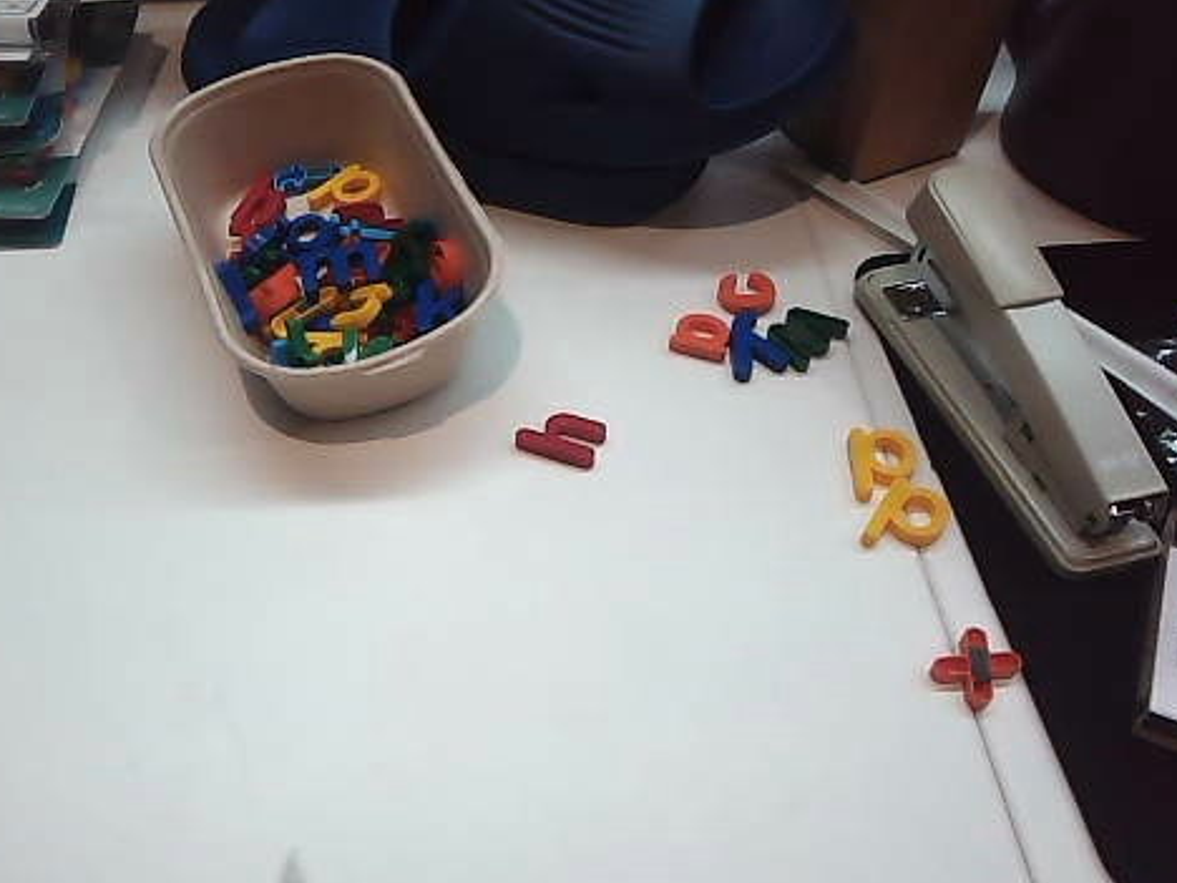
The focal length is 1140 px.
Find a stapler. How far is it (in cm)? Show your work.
Location: (969, 310)
Endpoints: (908, 218), (1156, 554)
Span in pixels = sqrt((1156 - 908)**2 + (554 - 218)**2) = 418 px
Real span ~ 15.3 cm
Distance = focal length * real span / span in pixels = 1140 * 15.3 / 418 = 41.7 cm
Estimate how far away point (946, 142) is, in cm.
54.6
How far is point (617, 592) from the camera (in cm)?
40.1
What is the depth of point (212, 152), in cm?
52.3
